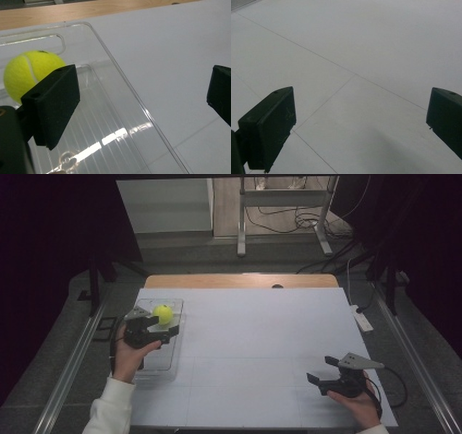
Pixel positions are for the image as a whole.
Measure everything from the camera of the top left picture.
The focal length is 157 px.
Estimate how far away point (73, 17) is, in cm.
36.0
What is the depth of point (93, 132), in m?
0.192
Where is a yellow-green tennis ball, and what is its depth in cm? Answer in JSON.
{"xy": [29, 74], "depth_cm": 15.5}
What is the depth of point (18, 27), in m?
0.311
